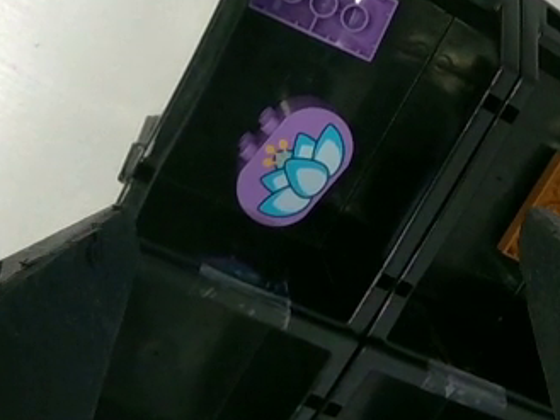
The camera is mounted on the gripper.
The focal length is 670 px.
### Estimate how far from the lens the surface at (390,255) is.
0.290 m

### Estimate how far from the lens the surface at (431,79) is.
0.336 m

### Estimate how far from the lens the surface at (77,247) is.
0.123 m

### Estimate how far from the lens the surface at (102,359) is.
0.138 m

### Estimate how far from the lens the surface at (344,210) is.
0.359 m

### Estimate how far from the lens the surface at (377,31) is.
0.307 m

